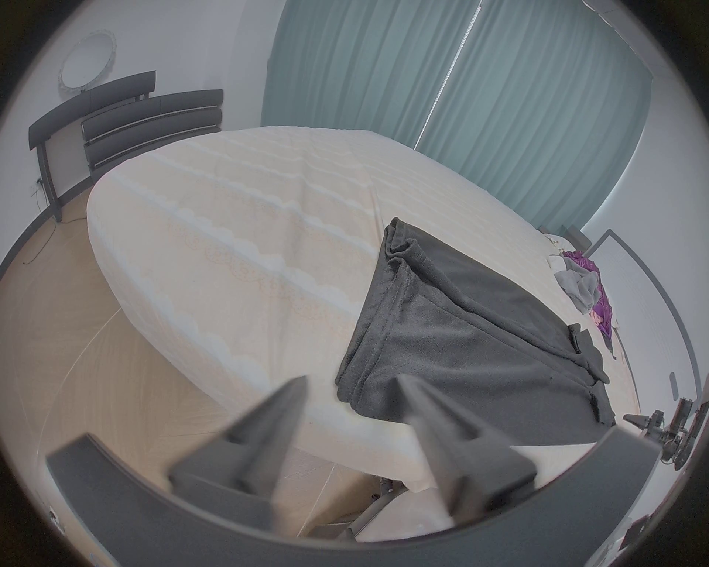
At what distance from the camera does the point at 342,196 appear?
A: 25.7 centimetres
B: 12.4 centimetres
A
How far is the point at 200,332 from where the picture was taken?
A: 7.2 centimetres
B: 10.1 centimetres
B
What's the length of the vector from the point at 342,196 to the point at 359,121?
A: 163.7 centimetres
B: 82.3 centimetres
A
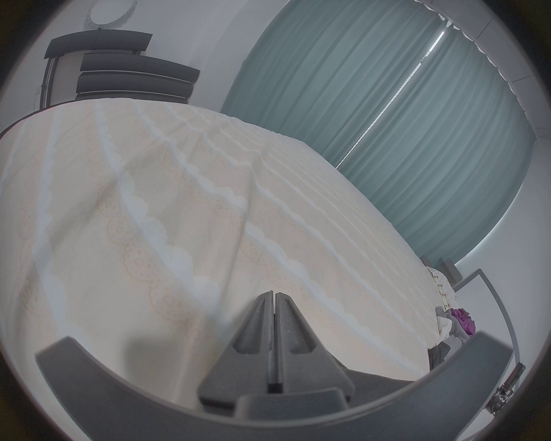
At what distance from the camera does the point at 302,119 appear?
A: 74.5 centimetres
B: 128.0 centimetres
B
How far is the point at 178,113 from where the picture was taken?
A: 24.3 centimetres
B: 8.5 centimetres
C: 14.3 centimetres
A
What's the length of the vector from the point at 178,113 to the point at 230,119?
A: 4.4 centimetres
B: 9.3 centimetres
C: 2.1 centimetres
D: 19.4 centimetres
D
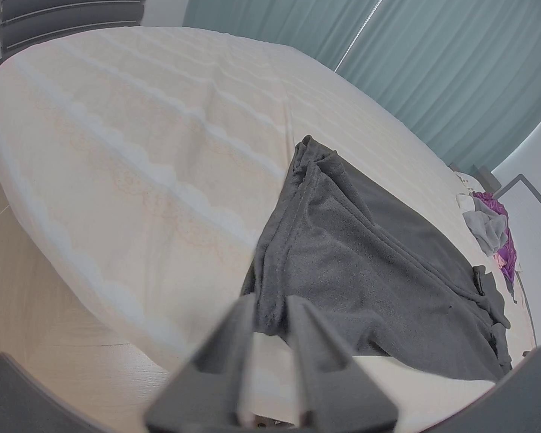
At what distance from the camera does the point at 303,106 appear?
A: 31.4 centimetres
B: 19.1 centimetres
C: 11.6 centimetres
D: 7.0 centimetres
A
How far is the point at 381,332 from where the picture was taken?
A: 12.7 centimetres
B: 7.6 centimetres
A
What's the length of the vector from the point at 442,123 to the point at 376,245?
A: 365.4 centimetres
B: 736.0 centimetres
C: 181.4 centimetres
C
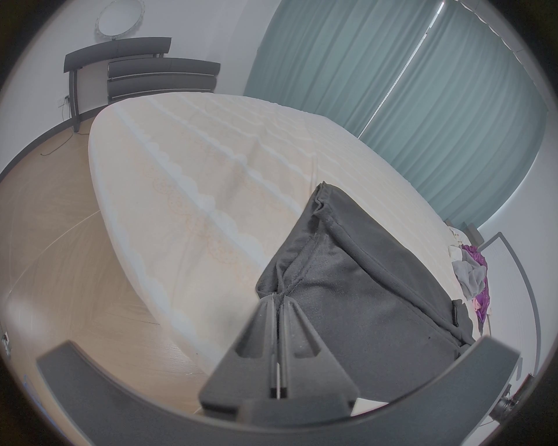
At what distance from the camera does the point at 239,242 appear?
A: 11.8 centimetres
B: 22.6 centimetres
A
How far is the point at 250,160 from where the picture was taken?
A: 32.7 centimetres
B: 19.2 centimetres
B
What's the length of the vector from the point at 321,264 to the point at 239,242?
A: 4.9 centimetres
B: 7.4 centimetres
B
